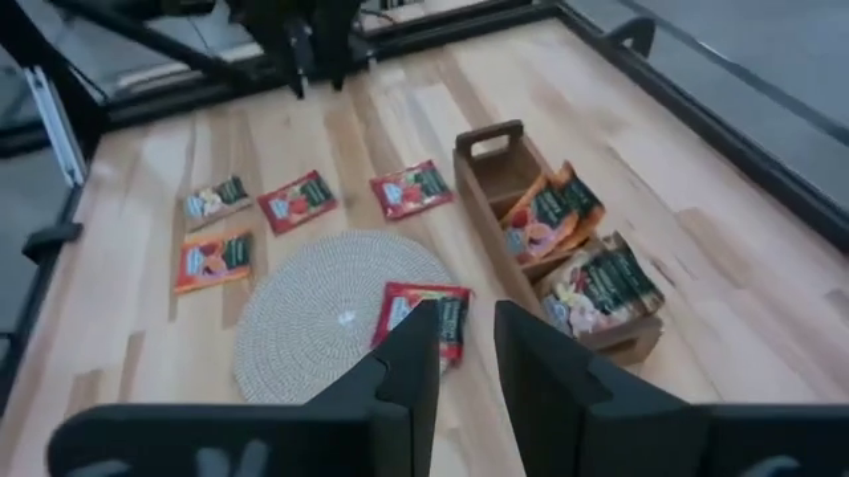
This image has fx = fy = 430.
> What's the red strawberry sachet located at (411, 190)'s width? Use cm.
I'd say 7 cm.
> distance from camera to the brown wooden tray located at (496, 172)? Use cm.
About 46 cm from the camera.
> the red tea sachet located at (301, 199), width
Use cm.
roughly 7 cm
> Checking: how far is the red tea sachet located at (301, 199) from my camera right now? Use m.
0.48 m.
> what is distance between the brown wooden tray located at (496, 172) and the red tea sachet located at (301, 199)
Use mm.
About 217 mm apart.
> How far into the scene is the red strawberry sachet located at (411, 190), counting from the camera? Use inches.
Roughly 18 in.
